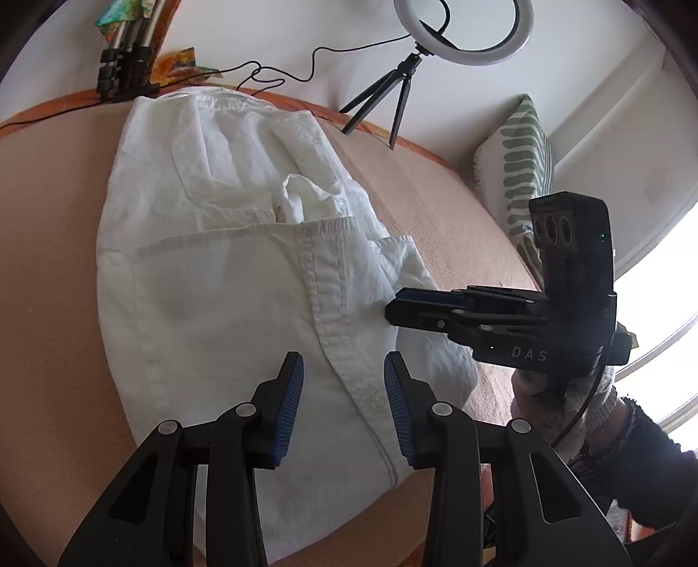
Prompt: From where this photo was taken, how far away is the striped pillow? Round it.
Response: 66 cm

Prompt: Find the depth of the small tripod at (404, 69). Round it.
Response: 34 cm

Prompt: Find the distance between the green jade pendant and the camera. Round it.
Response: can't see any green jade pendant

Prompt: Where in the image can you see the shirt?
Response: (227, 313)

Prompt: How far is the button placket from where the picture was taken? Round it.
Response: 16 cm

